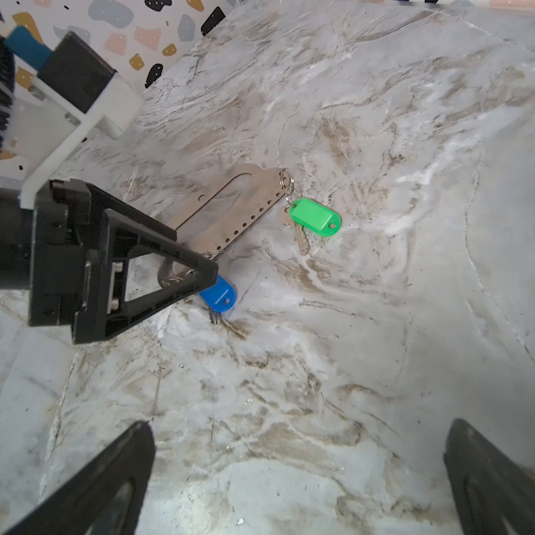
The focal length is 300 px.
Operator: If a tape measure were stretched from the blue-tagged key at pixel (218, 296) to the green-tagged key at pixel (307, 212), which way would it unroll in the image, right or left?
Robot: Right.
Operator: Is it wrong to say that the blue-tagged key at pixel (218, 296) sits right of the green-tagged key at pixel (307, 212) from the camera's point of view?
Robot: Yes.
